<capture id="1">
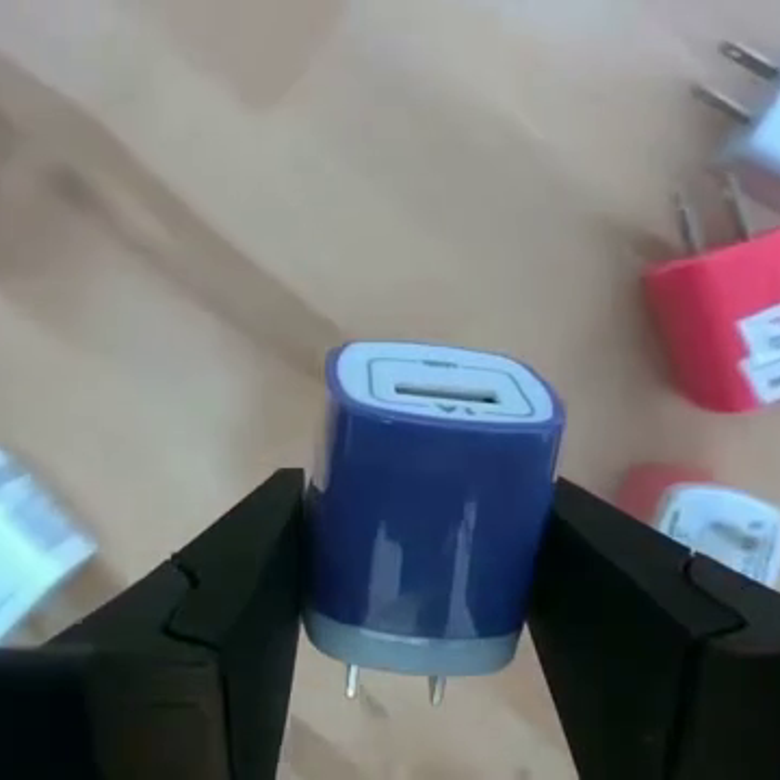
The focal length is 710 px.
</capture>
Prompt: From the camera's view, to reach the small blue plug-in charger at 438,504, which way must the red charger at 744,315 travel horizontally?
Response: left

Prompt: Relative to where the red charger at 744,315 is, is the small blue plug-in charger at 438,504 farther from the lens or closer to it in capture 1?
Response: closer

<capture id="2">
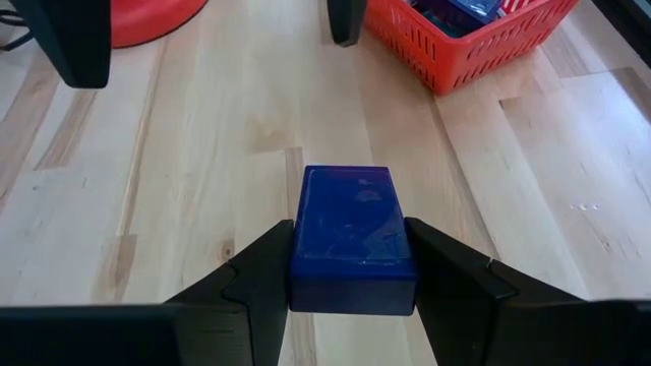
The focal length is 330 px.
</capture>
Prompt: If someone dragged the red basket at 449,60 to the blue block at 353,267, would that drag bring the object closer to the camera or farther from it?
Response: closer

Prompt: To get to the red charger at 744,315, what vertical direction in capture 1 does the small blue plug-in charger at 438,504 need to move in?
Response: up

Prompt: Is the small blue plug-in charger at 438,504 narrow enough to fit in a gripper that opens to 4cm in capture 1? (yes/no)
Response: yes

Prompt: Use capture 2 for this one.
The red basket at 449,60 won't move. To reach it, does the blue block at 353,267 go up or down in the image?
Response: up

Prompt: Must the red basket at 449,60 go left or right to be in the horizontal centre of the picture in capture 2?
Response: left

